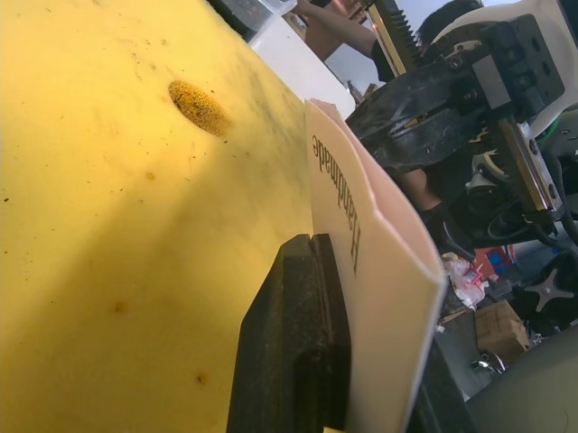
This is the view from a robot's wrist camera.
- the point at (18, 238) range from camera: 4.0 inches
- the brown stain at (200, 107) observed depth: 8.3 inches
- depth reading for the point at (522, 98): 5.3 inches
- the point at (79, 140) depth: 5.4 inches
